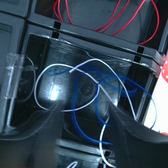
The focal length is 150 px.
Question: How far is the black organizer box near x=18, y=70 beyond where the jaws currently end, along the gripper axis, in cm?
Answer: Around 3 centimetres

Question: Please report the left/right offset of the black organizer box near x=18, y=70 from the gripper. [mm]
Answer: 67 millimetres to the left

